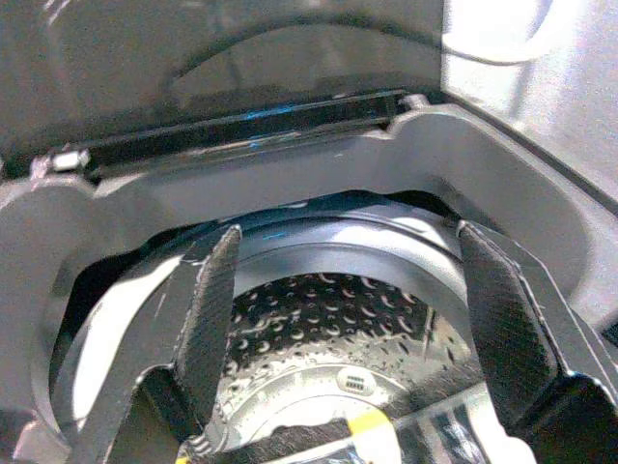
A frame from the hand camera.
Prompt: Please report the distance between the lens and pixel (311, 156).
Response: roughly 0.387 metres

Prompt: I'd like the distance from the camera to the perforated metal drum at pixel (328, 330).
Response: roughly 0.667 metres

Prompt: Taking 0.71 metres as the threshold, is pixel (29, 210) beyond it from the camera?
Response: no

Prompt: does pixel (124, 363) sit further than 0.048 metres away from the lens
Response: yes

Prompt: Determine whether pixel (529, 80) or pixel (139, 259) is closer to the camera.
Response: pixel (139, 259)

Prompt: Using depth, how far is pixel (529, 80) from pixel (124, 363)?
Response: roughly 0.733 metres

